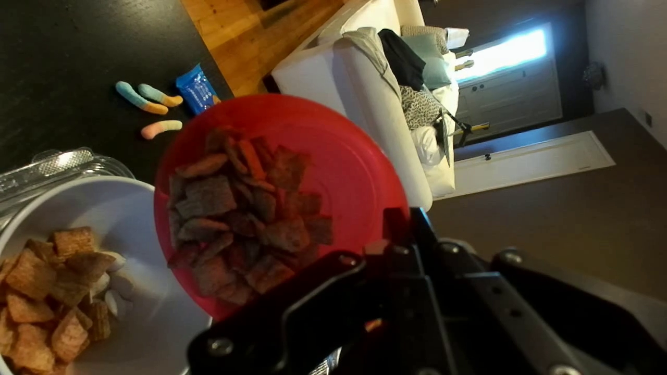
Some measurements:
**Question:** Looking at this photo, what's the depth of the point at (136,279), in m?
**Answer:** 0.227 m

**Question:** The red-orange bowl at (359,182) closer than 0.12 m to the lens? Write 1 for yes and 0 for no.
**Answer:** 0

